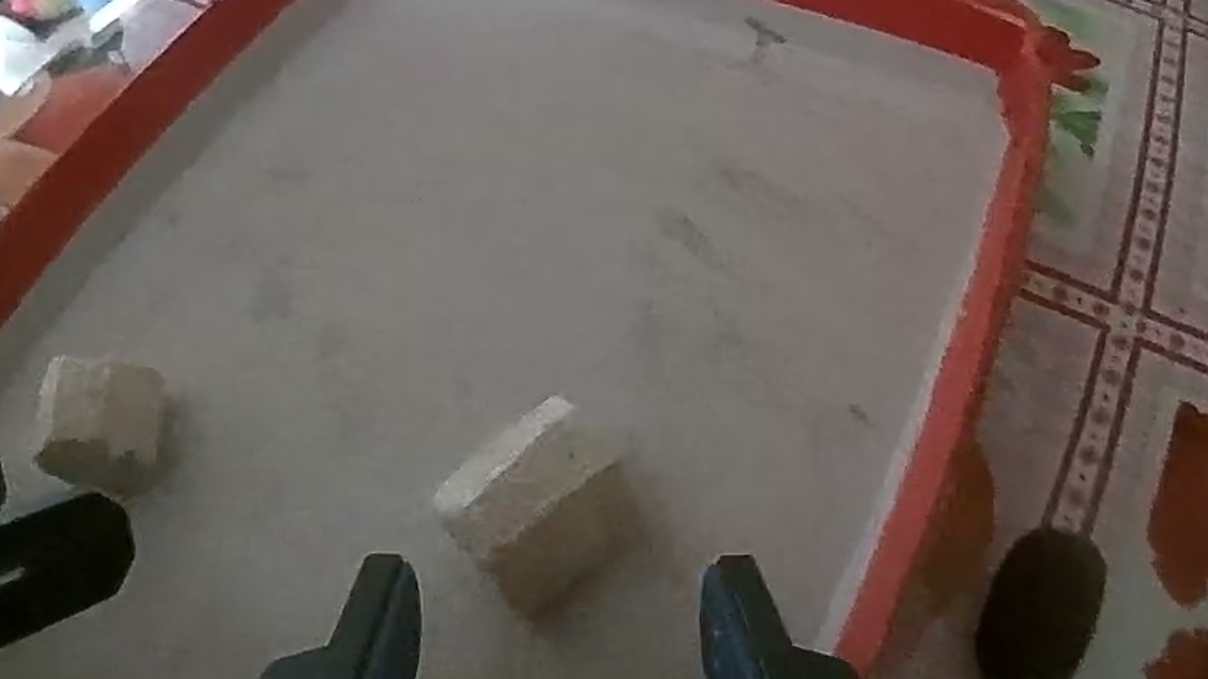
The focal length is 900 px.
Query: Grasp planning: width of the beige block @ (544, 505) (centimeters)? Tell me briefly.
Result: Approximately 2.7 cm.
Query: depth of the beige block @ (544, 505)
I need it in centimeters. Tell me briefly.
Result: It's 13.1 cm away.
